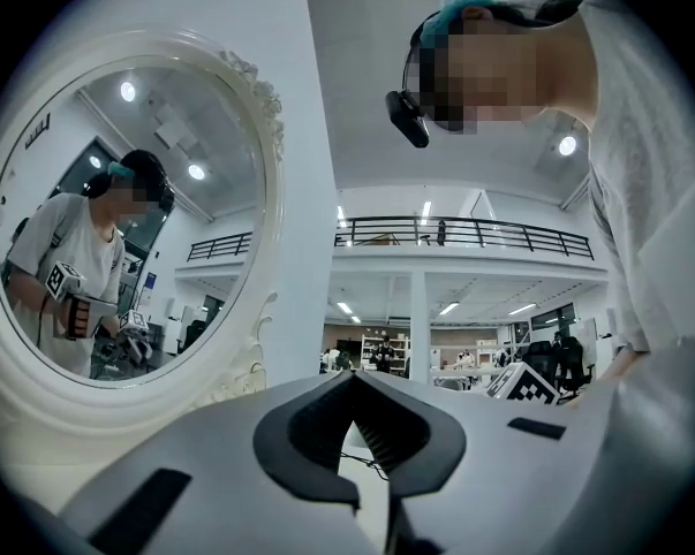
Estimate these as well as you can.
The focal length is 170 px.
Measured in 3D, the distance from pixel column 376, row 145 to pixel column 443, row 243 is 2.78 meters.
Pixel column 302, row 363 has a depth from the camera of 0.61 meters.
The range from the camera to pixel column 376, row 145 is 3.56 meters.
